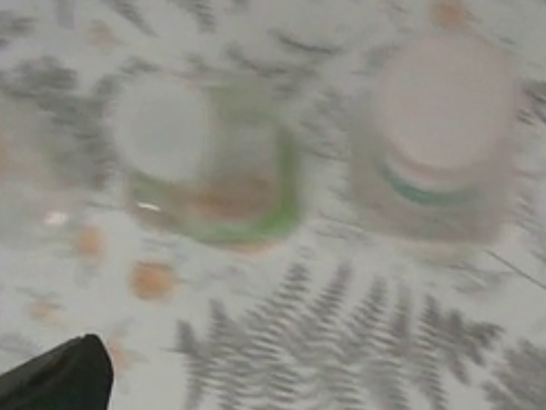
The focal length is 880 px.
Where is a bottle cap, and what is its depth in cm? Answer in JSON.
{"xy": [163, 121], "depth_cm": 27.7}
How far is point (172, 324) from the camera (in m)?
0.43
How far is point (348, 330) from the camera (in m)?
0.43
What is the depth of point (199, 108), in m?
0.28
